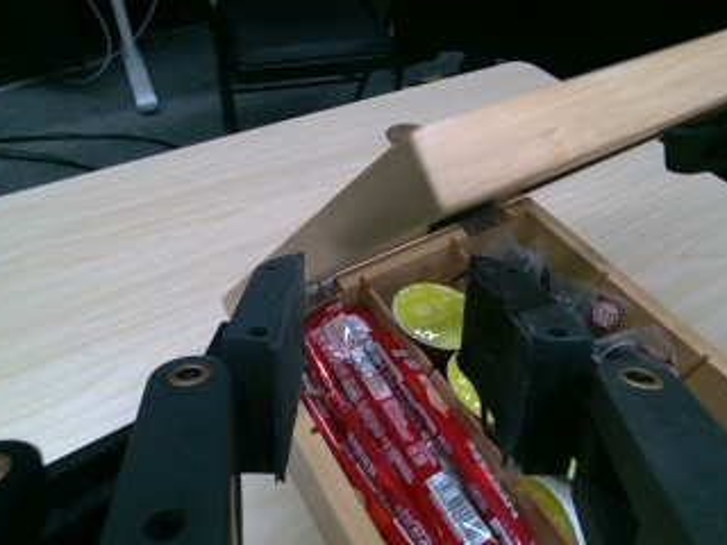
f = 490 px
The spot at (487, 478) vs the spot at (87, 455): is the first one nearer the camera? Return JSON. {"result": false}
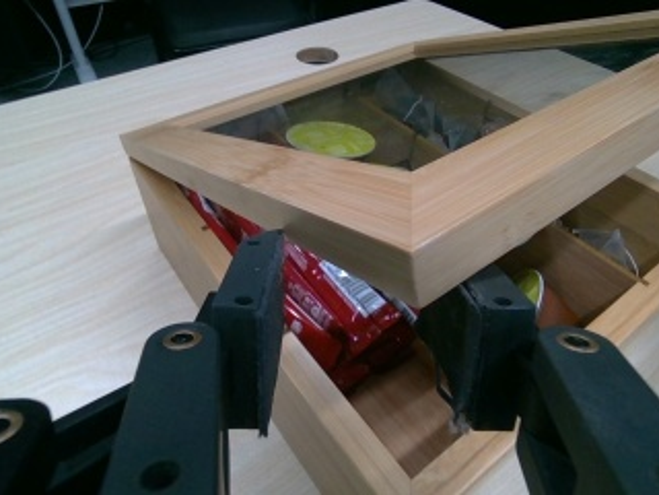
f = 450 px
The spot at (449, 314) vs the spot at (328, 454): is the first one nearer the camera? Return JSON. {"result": true}
